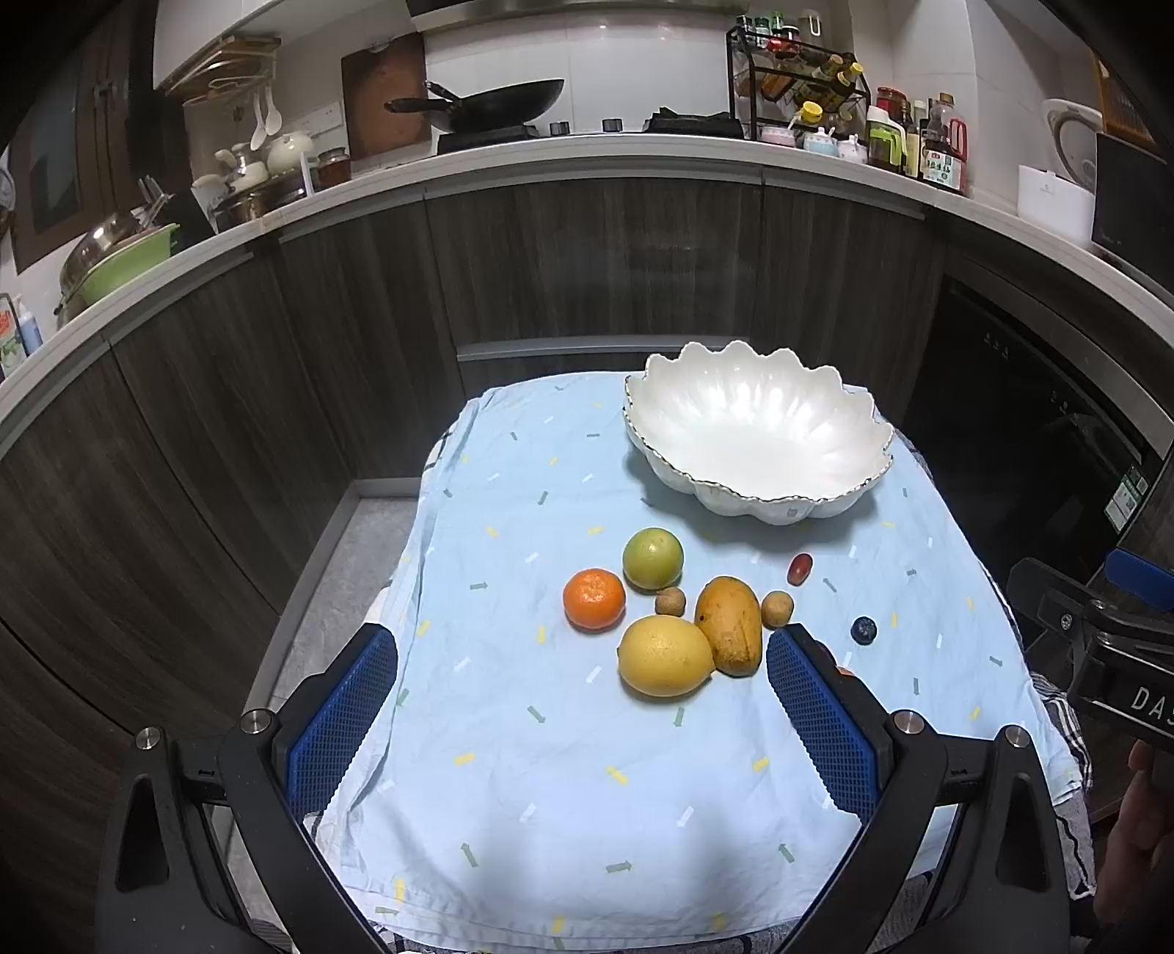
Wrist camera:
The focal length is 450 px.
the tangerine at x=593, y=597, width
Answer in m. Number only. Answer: 0.045
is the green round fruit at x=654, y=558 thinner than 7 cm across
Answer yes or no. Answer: yes
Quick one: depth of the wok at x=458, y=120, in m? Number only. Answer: 0.688
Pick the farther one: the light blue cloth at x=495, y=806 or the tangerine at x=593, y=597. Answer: tangerine
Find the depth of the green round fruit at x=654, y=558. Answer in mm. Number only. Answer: 330
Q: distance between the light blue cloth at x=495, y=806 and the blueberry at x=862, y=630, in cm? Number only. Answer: 28.9
